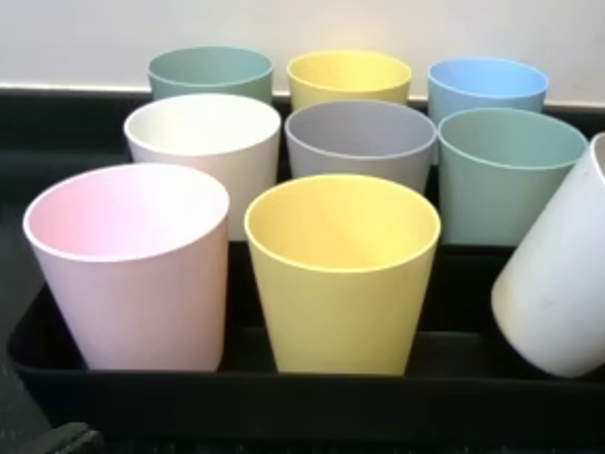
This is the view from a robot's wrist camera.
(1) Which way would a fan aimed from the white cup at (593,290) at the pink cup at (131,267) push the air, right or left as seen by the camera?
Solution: left
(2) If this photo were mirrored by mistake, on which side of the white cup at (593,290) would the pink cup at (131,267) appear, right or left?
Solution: right
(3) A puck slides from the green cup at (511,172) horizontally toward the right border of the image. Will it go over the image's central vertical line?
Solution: no
